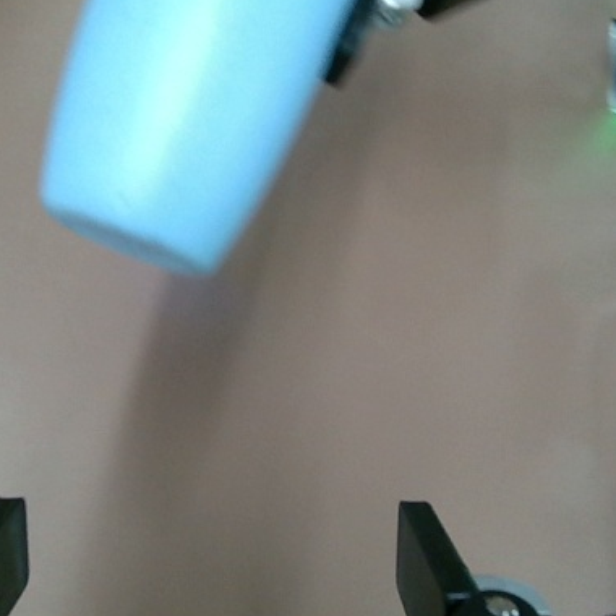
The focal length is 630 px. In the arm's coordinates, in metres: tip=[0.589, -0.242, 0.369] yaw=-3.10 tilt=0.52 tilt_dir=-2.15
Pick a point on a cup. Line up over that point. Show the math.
Cup: pixel (193, 67)
Going straight down, the gripper lands at: (96, 498)
Gap right in the image ~ -0.012 m, ignoring height (the point only appears right of the landing spot because of the viewpoint)
Gap up in the image ~ 0.121 m
Image right, in the arm's axes = (cos(yaw), sin(yaw)) = (cos(-3.10), sin(-3.10)) = (-0.999, -0.042)
Image up, in the arm's axes = (-sin(yaw), cos(yaw)) = (0.042, -0.999)
Move = gap right * image right + gap up * image up = -0.012 * (-0.999, -0.042) + 0.121 * (0.042, -0.999) = (0.017, -0.120) m
Goal = tip + move = (0.589, -0.242) + (0.017, -0.120) = (0.606, -0.362) m
Length of the move = sqrt(0.017**2 + (-0.120)**2) = 0.121 m
Lined up before the move (within 0.02 m)? 0.121 >= 0.02, so no
